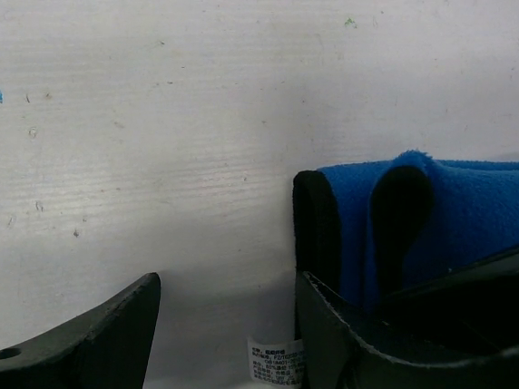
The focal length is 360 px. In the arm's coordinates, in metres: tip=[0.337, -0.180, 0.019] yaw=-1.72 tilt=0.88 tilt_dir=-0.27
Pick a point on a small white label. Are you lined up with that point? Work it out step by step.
Small white label: at (277, 364)
Where the gripper would land if lowered vertically: (226, 276)
Offset right in the picture ≈ 0.023 m
Offset up in the picture ≈ -0.040 m
Picture right, in the arm's axes = (cos(yaw), sin(yaw)) = (cos(-1.72), sin(-1.72)) = (-0.149, -0.989)
Picture up, in the arm's axes = (-sin(yaw), cos(yaw)) = (0.989, -0.149)
Move = offset right × picture right + offset up × picture up = 0.023 × (-0.149, -0.989) + (-0.040) × (0.989, -0.149) = (-0.043, -0.017) m
New position = tip + move = (0.337, -0.180) + (-0.043, -0.017) = (0.294, -0.197) m
Length of the move = √((-0.043)² + (-0.017)²) = 0.046 m
Lined up (within 0.02 m)? 0.046 ≥ 0.02, so no
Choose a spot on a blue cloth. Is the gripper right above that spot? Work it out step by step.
Blue cloth: at (463, 235)
Where the gripper would land if lowered vertically: (226, 276)
Offset right in the picture ≈ 0.071 m
Offset up in the picture ≈ 0.020 m
Picture right, in the arm's axes = (cos(yaw), sin(yaw)) = (cos(-1.72), sin(-1.72)) = (-0.149, -0.989)
Picture up, in the arm's axes = (-sin(yaw), cos(yaw)) = (0.989, -0.149)
Move = offset right × picture right + offset up × picture up = 0.071 × (-0.149, -0.989) + 0.020 × (0.989, -0.149) = (0.009, -0.073) m
New position = tip + move = (0.337, -0.180) + (0.009, -0.073) = (0.346, -0.253) m
Length of the move = √(0.009² + (-0.073)²) = 0.074 m
Lined up (within 0.02 m)? 0.074 ≥ 0.02, so no
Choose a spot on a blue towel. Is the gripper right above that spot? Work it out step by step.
Blue towel: at (415, 217)
Where the gripper would land if lowered vertically: (226, 276)
Offset right in the picture ≈ 0.061 m
Offset up in the picture ≈ 0.025 m
Picture right, in the arm's axes = (cos(yaw), sin(yaw)) = (cos(-1.72), sin(-1.72)) = (-0.149, -0.989)
Picture up, in the arm's axes = (-sin(yaw), cos(yaw)) = (0.989, -0.149)
Move = offset right × picture right + offset up × picture up = 0.061 × (-0.149, -0.989) + 0.025 × (0.989, -0.149) = (0.016, -0.064) m
New position = tip + move = (0.337, -0.180) + (0.016, -0.064) = (0.353, -0.244) m
Length of the move = √(0.016² + (-0.064)²) = 0.066 m
Lined up (within 0.02 m)? 0.066 ≥ 0.02, so no
